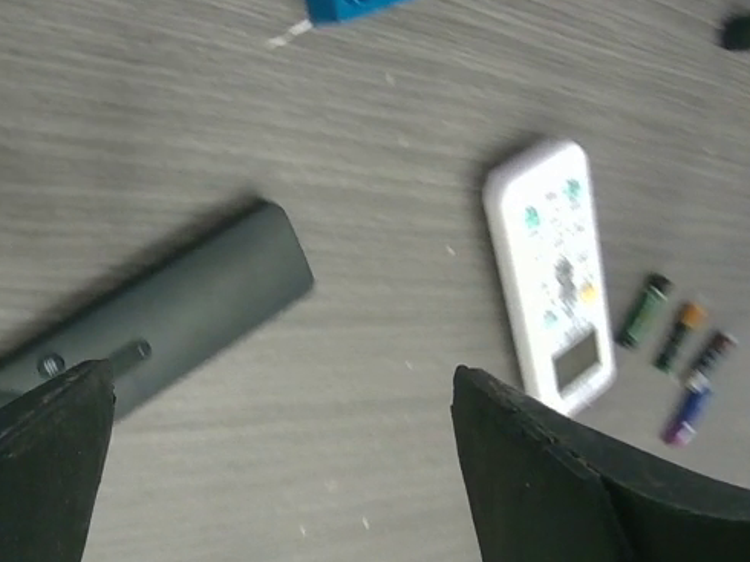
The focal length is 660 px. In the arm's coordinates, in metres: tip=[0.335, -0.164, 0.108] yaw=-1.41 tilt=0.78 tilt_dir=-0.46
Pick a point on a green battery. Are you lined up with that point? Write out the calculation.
Green battery: at (651, 302)
Going straight down, the gripper lands at: (164, 303)
Offset right in the image ≈ 0.273 m
Offset up in the image ≈ -0.038 m
Image right, in the arm's axes = (cos(yaw), sin(yaw)) = (cos(-1.41), sin(-1.41)) = (0.160, -0.987)
Image up, in the arm's axes = (-sin(yaw), cos(yaw)) = (0.987, 0.160)
Move = offset right * image right + offset up * image up = 0.273 * (0.160, -0.987) + (-0.038) * (0.987, 0.160) = (0.006, -0.276) m
Target = tip + move = (0.335, -0.164) + (0.006, -0.276) = (0.341, -0.440) m
Distance to move = sqrt(0.006^2 + (-0.276)^2) = 0.276 m
Lined up (within 0.02 m)? 0.276 >= 0.02, so no
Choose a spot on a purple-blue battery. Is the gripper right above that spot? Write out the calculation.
Purple-blue battery: at (681, 428)
Going straight down, the gripper lands at: (164, 303)
Offset right in the image ≈ 0.330 m
Offset up in the image ≈ -0.127 m
Image right, in the arm's axes = (cos(yaw), sin(yaw)) = (cos(-1.41), sin(-1.41)) = (0.160, -0.987)
Image up, in the arm's axes = (-sin(yaw), cos(yaw)) = (0.987, 0.160)
Move = offset right * image right + offset up * image up = 0.330 * (0.160, -0.987) + (-0.127) * (0.987, 0.160) = (-0.073, -0.346) m
Target = tip + move = (0.335, -0.164) + (-0.073, -0.346) = (0.262, -0.510) m
Distance to move = sqrt((-0.073)^2 + (-0.346)^2) = 0.354 m
Lined up (within 0.02 m)? 0.354 >= 0.02, so no
